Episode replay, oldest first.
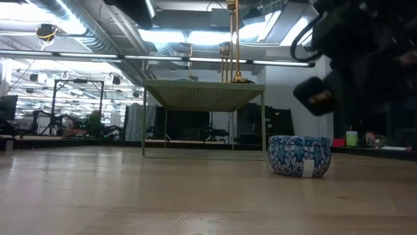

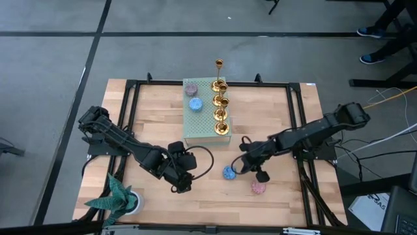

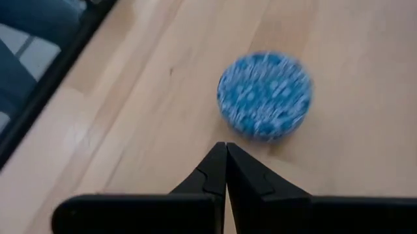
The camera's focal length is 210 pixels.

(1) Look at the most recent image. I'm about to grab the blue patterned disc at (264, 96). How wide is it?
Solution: 6 centimeters
